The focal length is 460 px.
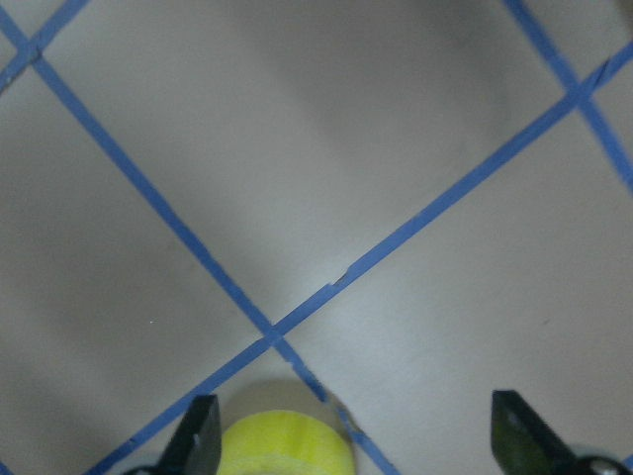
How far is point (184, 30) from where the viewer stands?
0.277 m

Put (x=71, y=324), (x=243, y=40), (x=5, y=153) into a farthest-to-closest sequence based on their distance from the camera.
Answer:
(x=71, y=324) → (x=5, y=153) → (x=243, y=40)

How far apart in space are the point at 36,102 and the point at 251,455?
0.857 feet

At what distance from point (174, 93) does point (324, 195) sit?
11.3cm

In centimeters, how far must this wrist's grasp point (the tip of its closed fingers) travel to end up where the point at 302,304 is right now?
15.5

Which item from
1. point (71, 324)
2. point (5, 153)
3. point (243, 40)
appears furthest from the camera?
point (71, 324)

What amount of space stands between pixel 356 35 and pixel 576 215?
17.8 centimetres

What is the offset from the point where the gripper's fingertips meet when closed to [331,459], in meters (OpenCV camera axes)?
(-0.003, 0.087, 0.140)

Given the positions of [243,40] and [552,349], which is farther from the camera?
[552,349]

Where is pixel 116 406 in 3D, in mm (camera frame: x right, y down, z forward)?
(-148, 123, 337)

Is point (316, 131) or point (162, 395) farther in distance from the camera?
point (162, 395)

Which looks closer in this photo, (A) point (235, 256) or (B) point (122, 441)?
(A) point (235, 256)

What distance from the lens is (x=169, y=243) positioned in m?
0.308

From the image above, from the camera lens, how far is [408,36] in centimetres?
27.3

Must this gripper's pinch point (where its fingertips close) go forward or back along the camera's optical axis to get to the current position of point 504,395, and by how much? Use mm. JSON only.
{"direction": "back", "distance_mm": 21}

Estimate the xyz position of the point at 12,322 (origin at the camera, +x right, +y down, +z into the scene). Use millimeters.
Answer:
(-217, 59, 325)

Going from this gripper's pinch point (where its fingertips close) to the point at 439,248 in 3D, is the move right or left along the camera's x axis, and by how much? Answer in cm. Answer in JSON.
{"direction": "right", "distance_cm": 6.8}

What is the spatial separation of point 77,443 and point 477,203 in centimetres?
33.9

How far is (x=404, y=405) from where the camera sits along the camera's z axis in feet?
1.073

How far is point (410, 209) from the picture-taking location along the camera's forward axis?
0.970 ft

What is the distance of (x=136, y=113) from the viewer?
28.9cm

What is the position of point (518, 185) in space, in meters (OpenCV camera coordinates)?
(0.127, -0.034, 0.289)

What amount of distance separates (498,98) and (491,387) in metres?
0.194

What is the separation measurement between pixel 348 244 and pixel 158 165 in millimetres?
133

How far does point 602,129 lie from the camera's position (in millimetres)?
280

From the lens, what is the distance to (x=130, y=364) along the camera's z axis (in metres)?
0.329

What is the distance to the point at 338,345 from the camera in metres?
0.319
